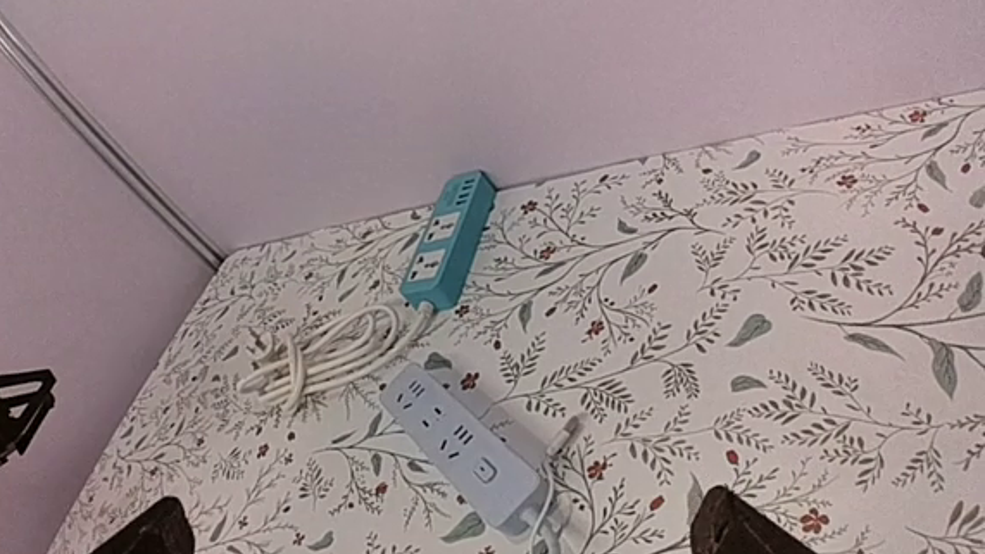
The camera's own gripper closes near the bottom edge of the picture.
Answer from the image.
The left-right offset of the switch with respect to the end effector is 3.1 cm to the right.
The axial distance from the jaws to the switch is 19.1 cm.
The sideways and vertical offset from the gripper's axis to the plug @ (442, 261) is 0.7 cm to the right and 16.2 cm down.
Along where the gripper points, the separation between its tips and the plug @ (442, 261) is 41.3 cm.
